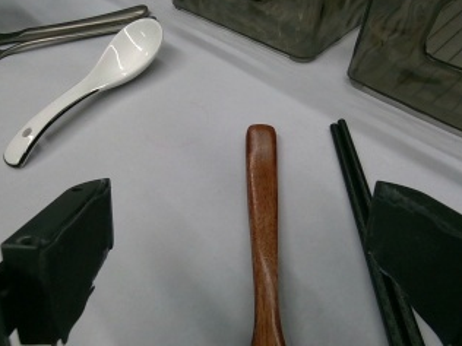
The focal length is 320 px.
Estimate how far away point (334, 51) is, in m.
0.214
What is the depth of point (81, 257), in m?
0.071
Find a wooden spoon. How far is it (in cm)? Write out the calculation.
Location: (262, 215)
Endpoints: (251, 235), (279, 234)
Apparent size = sqrt((279 - 251)**2 + (235 - 234)**2) = 28 px
Actual size ~ 1.1 cm
Distance = focal length * actual size / apparent size = 320 * 1.1 / 28 = 12.6 cm
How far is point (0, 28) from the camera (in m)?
0.295
